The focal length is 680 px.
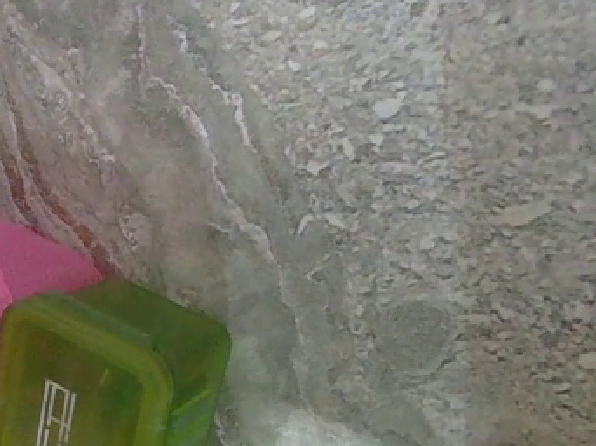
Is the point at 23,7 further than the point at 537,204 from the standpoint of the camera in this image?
Yes

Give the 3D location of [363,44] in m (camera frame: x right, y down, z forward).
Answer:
(0.009, -0.025, 0.094)

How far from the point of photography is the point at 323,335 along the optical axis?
0.103m

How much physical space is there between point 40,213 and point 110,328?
0.129 feet

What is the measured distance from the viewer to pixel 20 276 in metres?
0.107

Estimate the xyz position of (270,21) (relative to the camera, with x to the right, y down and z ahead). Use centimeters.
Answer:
(-0.4, -2.9, 10.0)

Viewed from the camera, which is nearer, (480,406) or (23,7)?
(480,406)

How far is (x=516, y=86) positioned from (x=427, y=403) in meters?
0.045

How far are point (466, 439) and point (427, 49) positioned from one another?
0.054m

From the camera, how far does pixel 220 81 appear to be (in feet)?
0.344

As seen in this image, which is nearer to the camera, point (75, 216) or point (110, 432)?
point (110, 432)

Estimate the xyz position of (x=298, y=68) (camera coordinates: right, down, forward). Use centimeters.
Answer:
(0.0, -2.2, 9.9)

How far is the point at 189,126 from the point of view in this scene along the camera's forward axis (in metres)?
0.108

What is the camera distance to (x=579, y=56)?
0.083 m

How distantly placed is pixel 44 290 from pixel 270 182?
3.9 centimetres

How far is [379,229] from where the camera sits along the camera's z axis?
0.097 metres

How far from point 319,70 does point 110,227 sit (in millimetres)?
47

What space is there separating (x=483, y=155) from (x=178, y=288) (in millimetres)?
54

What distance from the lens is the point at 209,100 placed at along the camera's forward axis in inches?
4.17

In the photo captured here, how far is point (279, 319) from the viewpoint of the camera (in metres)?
0.106

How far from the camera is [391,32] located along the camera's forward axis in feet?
0.303
